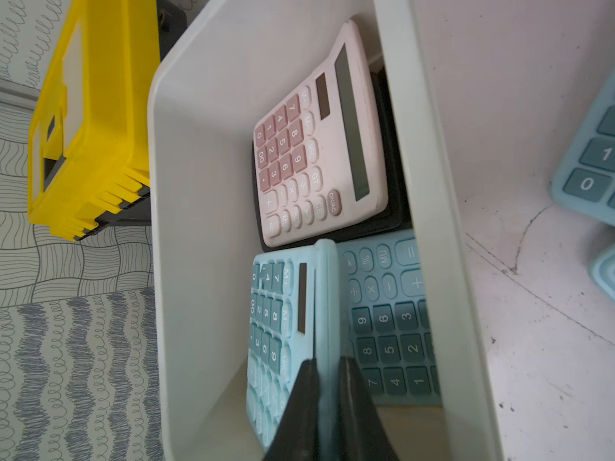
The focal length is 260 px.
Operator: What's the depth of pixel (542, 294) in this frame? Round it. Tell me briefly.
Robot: Close to 17 cm.
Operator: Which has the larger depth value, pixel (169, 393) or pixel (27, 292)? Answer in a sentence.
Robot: Pixel (27, 292), it's more distant.
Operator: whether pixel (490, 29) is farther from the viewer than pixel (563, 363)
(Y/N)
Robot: Y.
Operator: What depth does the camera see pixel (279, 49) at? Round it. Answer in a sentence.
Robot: The depth is 19 cm.
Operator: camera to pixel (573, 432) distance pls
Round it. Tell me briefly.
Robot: About 16 cm.
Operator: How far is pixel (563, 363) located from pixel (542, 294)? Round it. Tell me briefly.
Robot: Looks like 4 cm.
